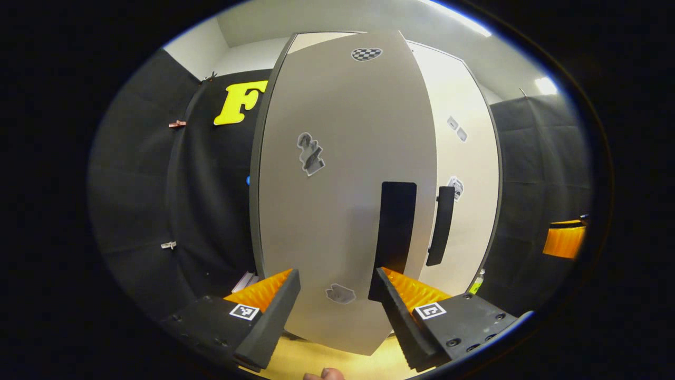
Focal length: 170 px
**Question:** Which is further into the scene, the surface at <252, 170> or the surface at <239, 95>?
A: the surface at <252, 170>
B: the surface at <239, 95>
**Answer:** B: the surface at <239, 95>

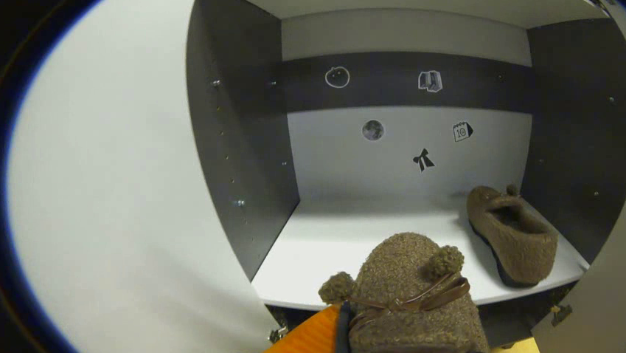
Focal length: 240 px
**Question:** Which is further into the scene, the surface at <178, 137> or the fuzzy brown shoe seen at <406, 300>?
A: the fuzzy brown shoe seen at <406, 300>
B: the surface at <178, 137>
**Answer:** B: the surface at <178, 137>

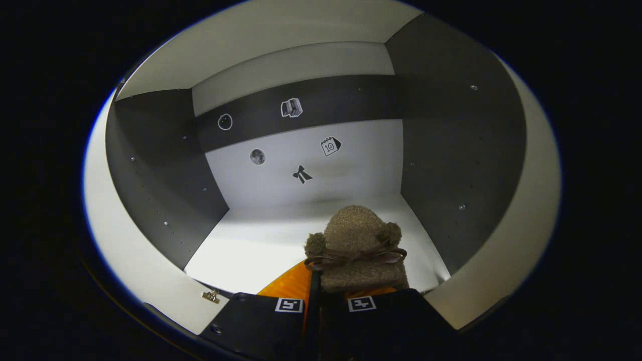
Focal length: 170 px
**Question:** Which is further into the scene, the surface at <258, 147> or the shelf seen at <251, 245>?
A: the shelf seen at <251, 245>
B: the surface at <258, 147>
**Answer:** B: the surface at <258, 147>

